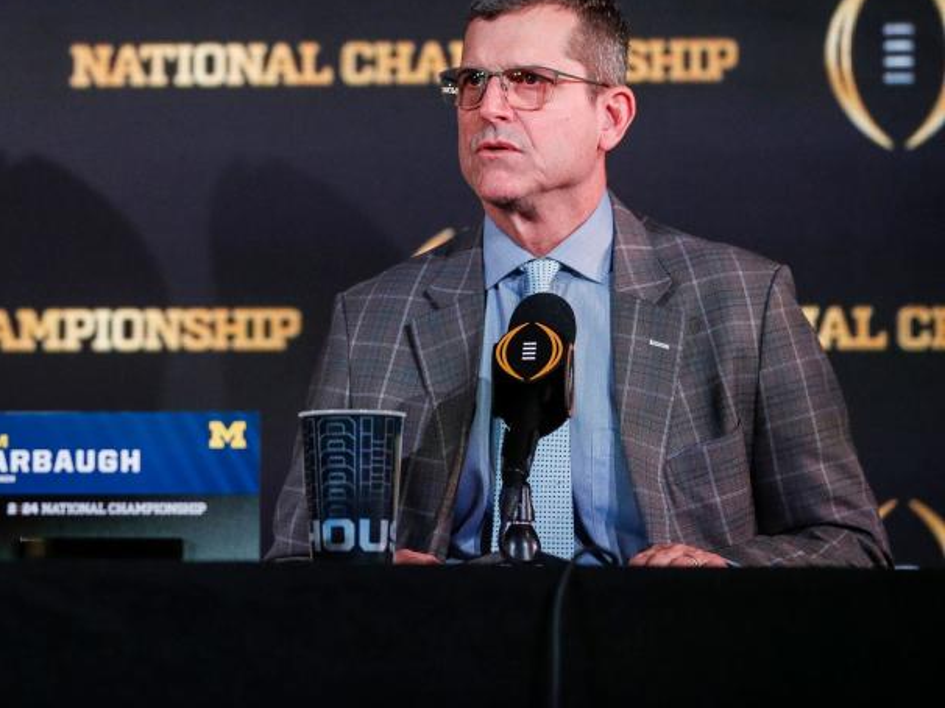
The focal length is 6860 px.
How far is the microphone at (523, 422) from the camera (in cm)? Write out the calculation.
Edge pixels: (533, 294), (533, 560)
Physical span across the view: about 22.5 cm
Apparent span = 560 - 294 = 266 px
Distance from the camera = focal length * physical span / apparent span = 6860 * 22.5 / 266 = 580.3 cm
